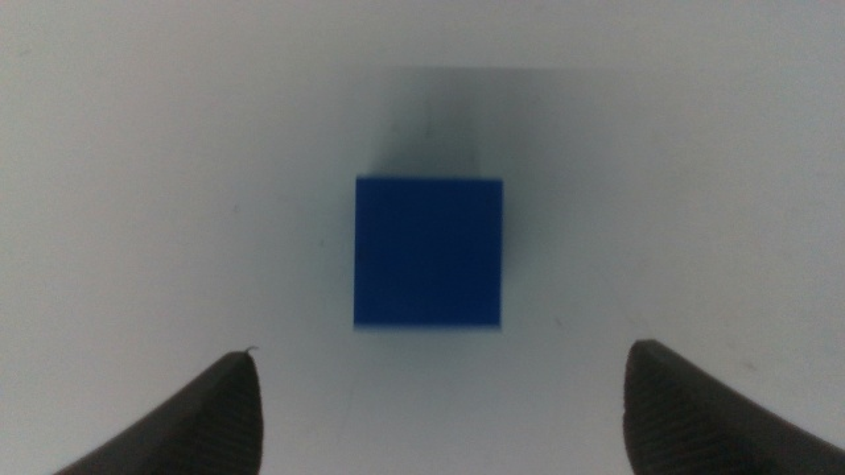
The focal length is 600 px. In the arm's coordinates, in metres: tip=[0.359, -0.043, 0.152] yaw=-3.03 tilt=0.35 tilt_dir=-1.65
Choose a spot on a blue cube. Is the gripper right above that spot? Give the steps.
Blue cube: at (427, 218)
Going straight down, the gripper lands at: (421, 311)
Offset right in the picture ≈ 0.004 m
Offset up in the picture ≈ 0.033 m
Picture right, in the arm's axes = (cos(yaw), sin(yaw)) = (cos(-3.03), sin(-3.03)) = (-0.994, -0.111)
Picture up, in the arm's axes = (-sin(yaw), cos(yaw)) = (0.111, -0.994)
Move = offset right × picture right + offset up × picture up = 0.004 × (-0.994, -0.111) + 0.033 × (0.111, -0.994) = (0.000, -0.033) m
Goal = tip + move = (0.359, -0.043) + (0.000, -0.033) = (0.359, -0.076) m
Distance to move = √(0.000² + (-0.033)²) = 0.033 m
Lined up (within 0.02 m)? 0.033 ≥ 0.02, so no
